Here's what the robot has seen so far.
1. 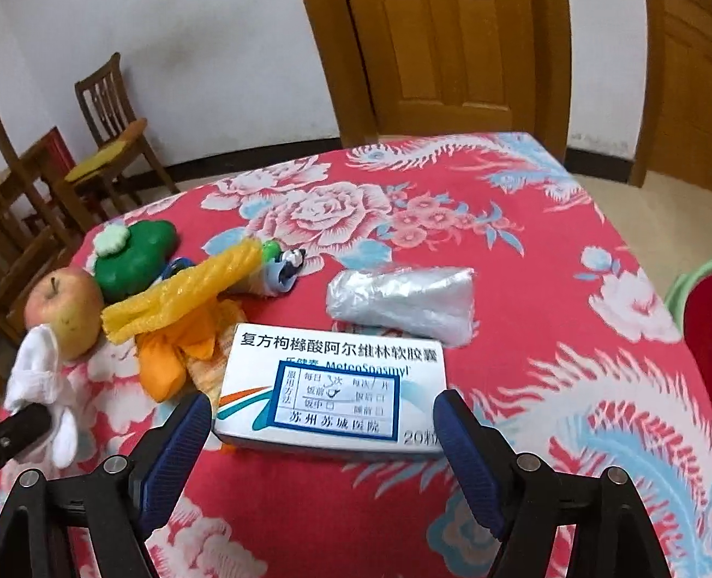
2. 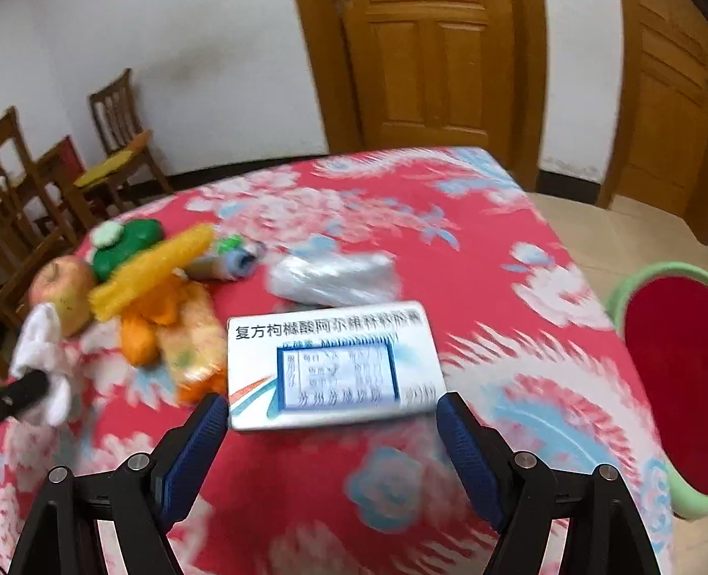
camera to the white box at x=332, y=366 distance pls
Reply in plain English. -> Measured from the camera, the white box at x=332, y=366 is 12.6 centimeters away.
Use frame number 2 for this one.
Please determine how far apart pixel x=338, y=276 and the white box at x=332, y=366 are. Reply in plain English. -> Going straight from pixel x=338, y=276 to the white box at x=332, y=366 covers 5.5 centimeters.
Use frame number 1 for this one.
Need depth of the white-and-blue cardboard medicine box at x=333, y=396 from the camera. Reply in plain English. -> The picture puts the white-and-blue cardboard medicine box at x=333, y=396 at a depth of 12.0 centimeters.
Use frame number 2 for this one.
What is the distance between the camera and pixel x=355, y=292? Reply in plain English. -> The distance between the lens and pixel x=355, y=292 is 16.8 centimeters.
